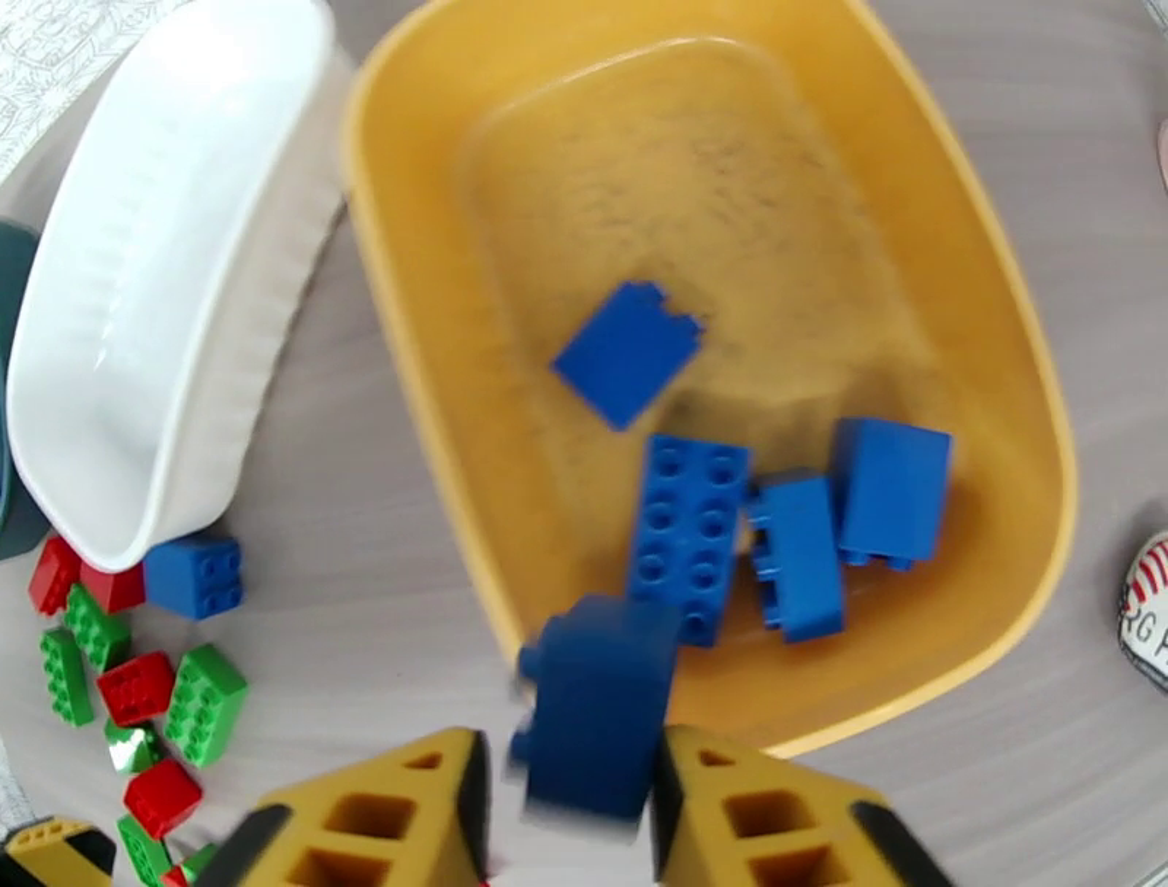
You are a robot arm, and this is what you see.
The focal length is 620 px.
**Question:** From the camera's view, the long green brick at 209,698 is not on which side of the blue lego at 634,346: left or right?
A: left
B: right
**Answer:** B

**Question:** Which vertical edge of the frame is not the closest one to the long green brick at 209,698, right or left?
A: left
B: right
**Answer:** B

